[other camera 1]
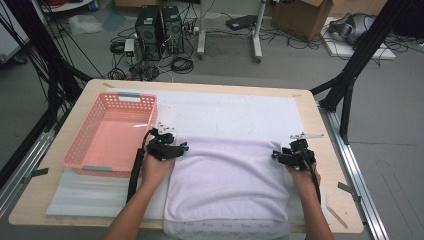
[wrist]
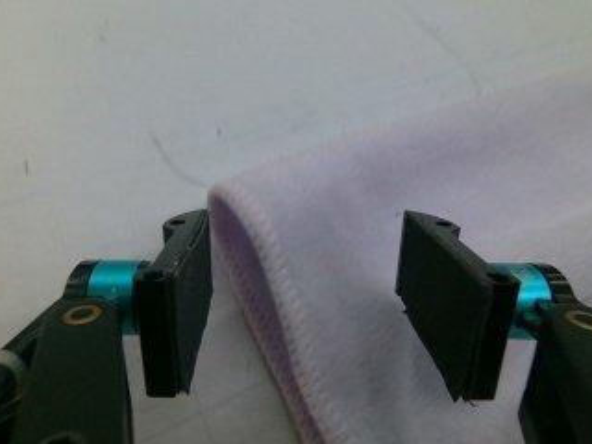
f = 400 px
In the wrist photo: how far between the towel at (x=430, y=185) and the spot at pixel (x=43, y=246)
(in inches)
4.9 inches.
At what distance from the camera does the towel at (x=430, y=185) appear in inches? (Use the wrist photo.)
5.5 inches.
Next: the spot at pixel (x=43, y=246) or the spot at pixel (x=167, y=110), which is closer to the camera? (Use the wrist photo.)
The spot at pixel (x=43, y=246).
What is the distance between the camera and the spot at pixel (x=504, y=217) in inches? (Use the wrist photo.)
5.6 inches.
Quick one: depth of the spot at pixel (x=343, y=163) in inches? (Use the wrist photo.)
4.9 inches.
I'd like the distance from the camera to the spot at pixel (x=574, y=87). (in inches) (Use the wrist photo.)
7.8 inches.
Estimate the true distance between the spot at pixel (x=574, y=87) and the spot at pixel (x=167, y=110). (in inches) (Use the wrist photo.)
7.3 inches.
